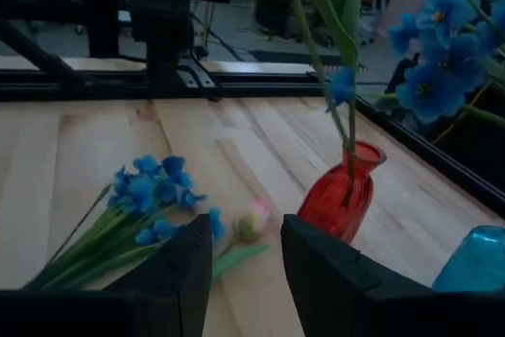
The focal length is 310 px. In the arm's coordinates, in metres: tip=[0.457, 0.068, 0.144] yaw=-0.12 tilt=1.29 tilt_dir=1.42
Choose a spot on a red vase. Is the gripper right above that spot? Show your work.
Red vase: at (335, 214)
Where the gripper would land: below the picture
Gap right in the picture ≈ 0.104 m
Gap up in the picture ≈ 0.123 m
Picture right, in the arm's axes = (cos(yaw), sin(yaw)) = (cos(-0.12), sin(-0.12)) = (0.993, -0.120)
Picture up, in the arm's axes = (-sin(yaw), cos(yaw)) = (0.120, 0.993)
Move = gap right * picture right + gap up * picture up = 0.104 * (0.993, -0.120) + 0.123 * (0.120, 0.993) = (0.118, 0.110) m
New position = tip + move = (0.457, 0.068) + (0.118, 0.110) = (0.575, 0.178) m
Length of the move = sqrt(0.118^2 + 0.110^2) = 0.161 m
Lined up (within 0.02 m)? 0.161 >= 0.02, so no
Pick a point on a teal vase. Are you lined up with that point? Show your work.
Teal vase: at (484, 267)
Where the gripper would land: below the picture
Gap right in the picture ≈ 0.198 m
Gap up in the picture ≈ 0.066 m
Picture right, in the arm's axes = (cos(yaw), sin(yaw)) = (cos(-0.12), sin(-0.12)) = (0.993, -0.120)
Picture up, in the arm's axes = (-sin(yaw), cos(yaw)) = (0.120, 0.993)
Move = gap right * picture right + gap up * picture up = 0.198 * (0.993, -0.120) + 0.066 * (0.120, 0.993) = (0.205, 0.042) m
New position = tip + move = (0.457, 0.068) + (0.205, 0.042) = (0.662, 0.110) m
Length of the move = sqrt(0.205^2 + 0.042^2) = 0.209 m
Lined up (within 0.02 m)? 0.209 >= 0.02, so no
